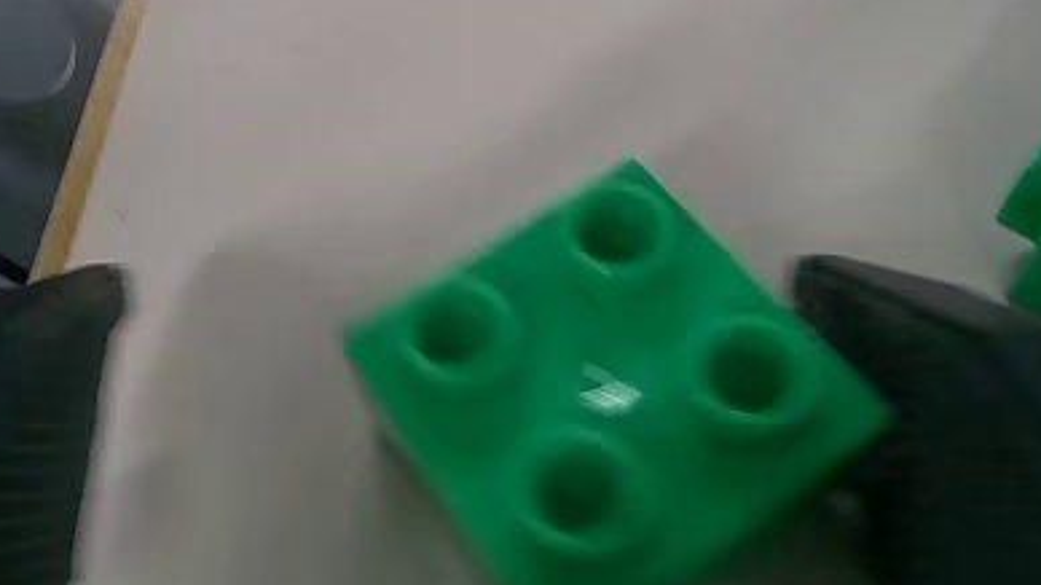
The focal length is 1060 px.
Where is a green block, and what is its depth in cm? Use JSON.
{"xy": [599, 395], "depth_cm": 8.1}
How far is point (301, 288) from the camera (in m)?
0.108
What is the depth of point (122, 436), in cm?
10.0
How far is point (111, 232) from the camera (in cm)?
11.5
